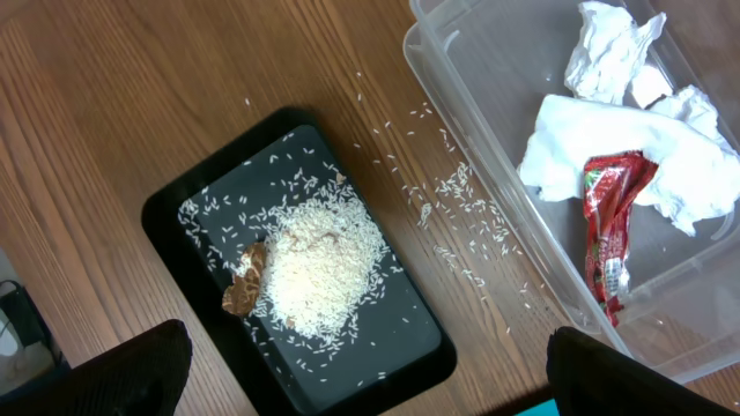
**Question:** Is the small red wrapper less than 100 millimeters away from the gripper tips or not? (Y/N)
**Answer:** N

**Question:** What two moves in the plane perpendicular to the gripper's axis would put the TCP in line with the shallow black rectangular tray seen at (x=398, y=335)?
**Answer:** right 26 millimeters, then down 194 millimeters

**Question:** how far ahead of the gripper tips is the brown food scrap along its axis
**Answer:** around 212 millimeters

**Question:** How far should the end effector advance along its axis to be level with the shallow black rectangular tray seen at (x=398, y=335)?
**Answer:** around 199 millimeters

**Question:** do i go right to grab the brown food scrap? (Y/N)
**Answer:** N

